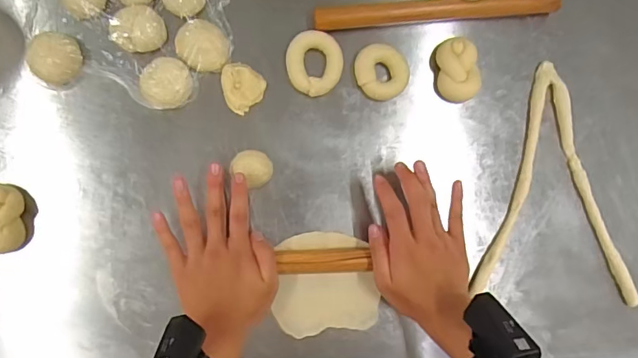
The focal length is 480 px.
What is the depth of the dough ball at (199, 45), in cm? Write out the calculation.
Opposite edges: (174, 45), (230, 45)
Physical size: about 6.4 cm
Size in the image = 230 - 174 = 56 px
Depth = focal length * physical size / size in the image = 480 * 6.4 / 56 = 54.9 cm
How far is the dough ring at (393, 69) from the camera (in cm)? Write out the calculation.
Opposite edges: (381, 43), (381, 101)
Physical size: about 6.9 cm
Size in the image = 101 - 43 = 58 px
Depth = focal length * physical size / size in the image = 480 * 6.9 / 58 = 57.1 cm
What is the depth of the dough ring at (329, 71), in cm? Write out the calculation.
Opposite edges: (314, 30), (314, 97)
Physical size: about 7.9 cm
Size in the image = 97 - 30 = 67 px
Depth = focal length * physical size / size in the image = 480 * 7.9 / 67 = 56.6 cm
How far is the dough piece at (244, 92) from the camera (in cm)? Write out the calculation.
Opposite edges: (242, 63), (242, 115)
Physical size: about 6.1 cm
Size in the image = 115 - 63 = 52 px
Depth = focal length * physical size / size in the image = 480 * 6.1 / 52 = 56.3 cm
